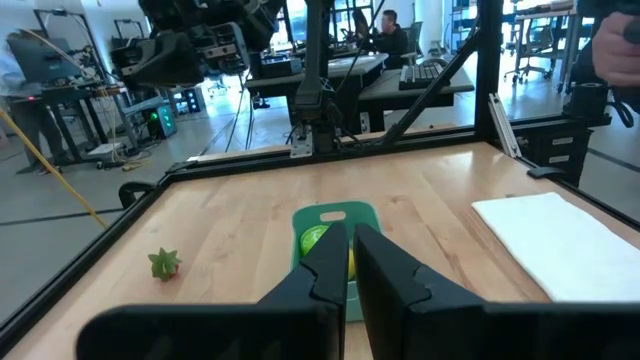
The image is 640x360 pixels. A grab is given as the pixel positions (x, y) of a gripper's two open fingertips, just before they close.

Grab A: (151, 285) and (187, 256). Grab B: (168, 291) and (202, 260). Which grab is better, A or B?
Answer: A

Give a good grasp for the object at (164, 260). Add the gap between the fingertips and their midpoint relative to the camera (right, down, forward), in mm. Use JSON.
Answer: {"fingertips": [[136, 282], [197, 260]], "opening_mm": 74, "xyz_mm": [-200, 114, 416]}

